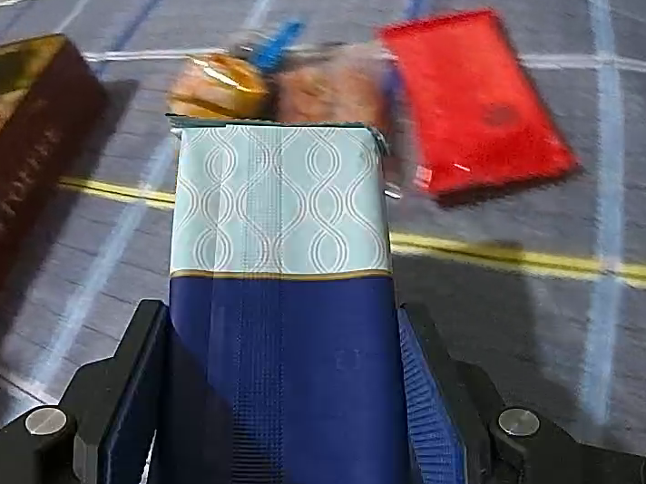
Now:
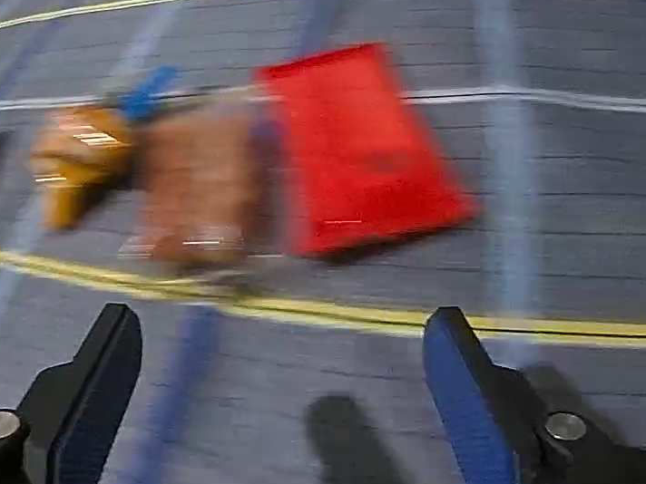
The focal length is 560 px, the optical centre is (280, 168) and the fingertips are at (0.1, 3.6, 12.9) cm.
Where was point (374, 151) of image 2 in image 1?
[488, 107]
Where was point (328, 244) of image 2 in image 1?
[448, 186]
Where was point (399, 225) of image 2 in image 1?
[509, 173]
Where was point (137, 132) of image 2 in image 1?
[268, 81]
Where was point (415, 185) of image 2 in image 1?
[523, 139]
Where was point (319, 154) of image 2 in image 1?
[439, 107]
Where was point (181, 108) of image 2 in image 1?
[311, 60]
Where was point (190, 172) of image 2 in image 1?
[326, 117]
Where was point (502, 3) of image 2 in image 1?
out of view
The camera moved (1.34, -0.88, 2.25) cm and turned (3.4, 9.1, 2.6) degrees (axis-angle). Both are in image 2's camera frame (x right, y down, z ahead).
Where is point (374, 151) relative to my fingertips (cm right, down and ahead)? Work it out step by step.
In image 1: (488, 107)
Lens distortion: too large to triangulate
Depth by eye ≈ 20.5 cm
Right of the camera = (x - centre x) · depth / focal length = (374 - 280) · 20.5 / 560 = 3.4 cm
Down from the camera = (y - centre y) · depth / focal length = (151 - 168) · 20.5 / 560 = -0.6 cm
Offset = (right, down, depth) - fingertips = (3.4, -0.6, 20.5) - (0.1, 3.6, 12.9) = (3.3, -4.2, 7.6) cm
Between the fingers? no
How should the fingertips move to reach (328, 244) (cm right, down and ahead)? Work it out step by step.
In image 1: (448, 186)
Lens distortion: small
With the camera's turn undone = (448, 186) rotated by (-3.4, -9.1, -2.6) degrees = (356, 213)
Parallax in y = 213 - 244 = -31 px
Pixels from centre = 213 - 168 = 45 px
Depth = (focal length · move down - pixels from centre · move ahead) / parallax = (560 · (-0.88) - 45 · 2.25) / (-31) = (-492.8 - 101.25) / (-31) = -594.05 / (-31) = 19.2 cm
Right of the camera = (x - centre x) · depth / focal length = (328 - 280) · 19.2 / 560 = 1.6 cm
Down from the camera = (y - centre y) · depth / focal length = (244 - 168) · 19.2 / 560 = 2.6 cm
Offset = (right, down, depth) - fingertips = (1.6, 2.6, 19.2) - (0.1, 3.6, 12.9) = (1.5, -1.0, 6.3) cm
Between the fingers? no
